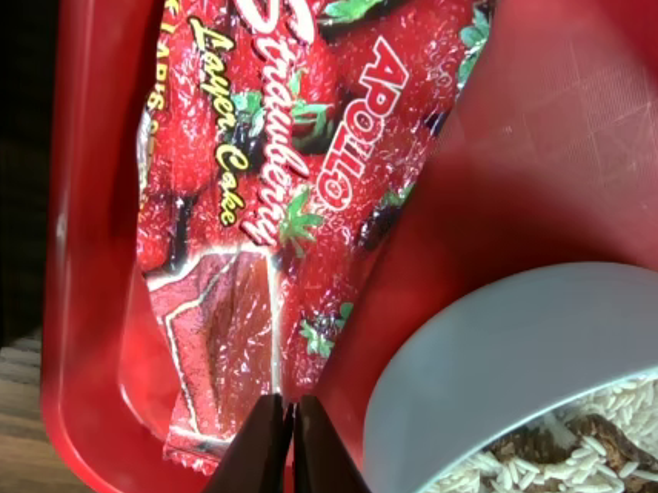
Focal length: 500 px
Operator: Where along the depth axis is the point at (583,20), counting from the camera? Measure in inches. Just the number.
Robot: 4.0
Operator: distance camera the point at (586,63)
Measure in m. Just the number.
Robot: 0.106
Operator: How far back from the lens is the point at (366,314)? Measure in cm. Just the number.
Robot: 13.0
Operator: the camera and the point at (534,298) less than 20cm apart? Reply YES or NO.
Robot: YES
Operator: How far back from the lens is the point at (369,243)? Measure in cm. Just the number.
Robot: 11.2
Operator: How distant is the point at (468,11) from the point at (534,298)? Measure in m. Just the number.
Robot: 0.064
